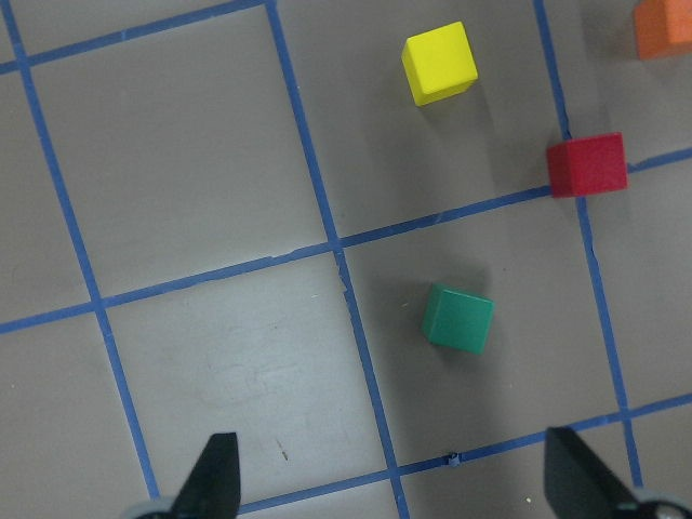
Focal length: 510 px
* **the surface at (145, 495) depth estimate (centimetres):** 51.2
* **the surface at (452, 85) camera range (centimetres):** 42.8
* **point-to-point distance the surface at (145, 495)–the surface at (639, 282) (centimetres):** 53.8
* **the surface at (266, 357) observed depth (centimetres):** 49.6
